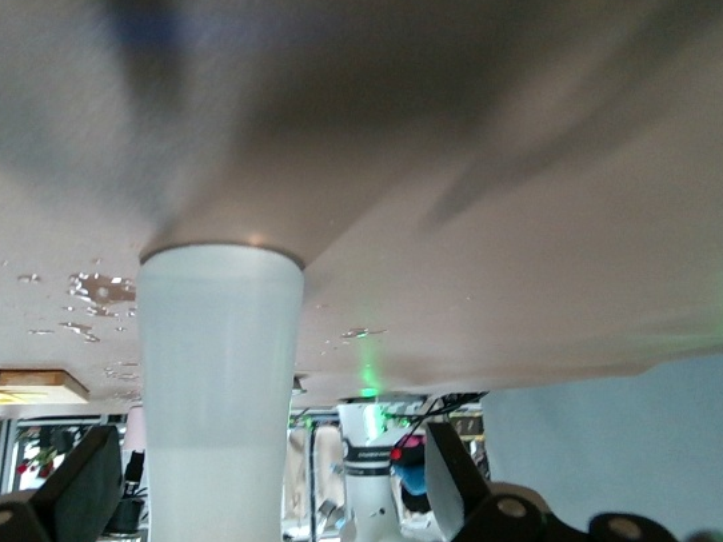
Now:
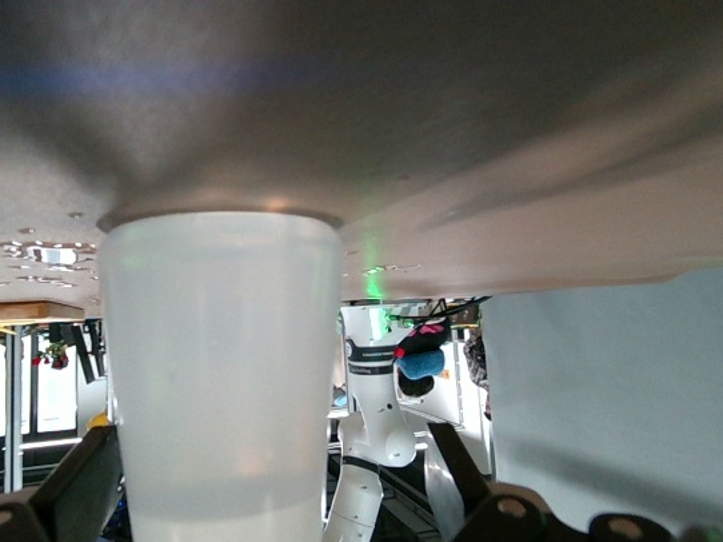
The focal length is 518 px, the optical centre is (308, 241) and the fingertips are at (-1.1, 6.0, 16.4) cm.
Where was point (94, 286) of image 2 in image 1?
[114, 343]
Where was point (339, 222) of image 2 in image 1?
[304, 262]
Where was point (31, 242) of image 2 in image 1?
[91, 274]
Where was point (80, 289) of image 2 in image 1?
[102, 347]
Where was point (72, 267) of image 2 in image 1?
[106, 312]
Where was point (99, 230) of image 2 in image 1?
[138, 261]
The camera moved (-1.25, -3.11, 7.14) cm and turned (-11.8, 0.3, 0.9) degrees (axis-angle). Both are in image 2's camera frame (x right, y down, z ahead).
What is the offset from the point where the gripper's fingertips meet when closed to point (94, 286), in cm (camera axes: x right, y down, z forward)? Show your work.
In image 1: (114, 343)
Lens distortion: small
Corrected for the turn = (114, 343) rotated by (11.8, -0.3, -0.9) degrees = (115, 238)
Parallax in y = 238 - 286 = -48 px
Pixels from centre = 238 - 241 = -3 px
Depth = (focal length · move down - pixels from centre · move ahead) / parallax = (518 · (-3.11) - (-3) · 7.14) / (-48) = (-1610.98 - (-21.42)) / (-48) = -1589.56 / (-48) = 33.1 cm
Right of the camera = (x - centre x) · depth / focal length = (94 - 308) · 33.1 / 518 = -13.7 cm
Down from the camera = (y - centre y) · depth / focal length = (286 - 241) · 33.1 / 518 = 2.9 cm
Offset = (right, down, depth) - fingertips = (-13.7, 2.9, 33.1) - (-1.1, 6.0, 16.4) = (-12.6, -3.1, 16.7) cm
If I closed now, would that point be between the fingertips? no
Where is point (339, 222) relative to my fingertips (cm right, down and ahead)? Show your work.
In image 1: (304, 262)
Lens distortion: small
Corrected for the turn = (304, 262) rotated by (11.8, -0.3, -0.9) degrees = (301, 155)
Parallax in y = 155 - 222 = -67 px
Pixels from centre = 155 - 241 = -86 px
Depth = (focal length · move down - pixels from centre · move ahead) / parallax = (518 · (-3.11) - (-86) · 7.14) / (-67) = (-1610.98 - (-614.04)) / (-67) = -996.94 / (-67) = 14.9 cm
Right of the camera = (x - centre x) · depth / focal length = (339 - 308) · 14.9 / 518 = 0.9 cm
Down from the camera = (y - centre y) · depth / focal length = (222 - 241) · 14.9 / 518 = -0.5 cm
Offset = (right, down, depth) - fingertips = (0.9, -0.5, 14.9) - (-1.1, 6.0, 16.4) = (2.0, -6.5, -1.5) cm
If I closed now, would that point be between the fingertips? no
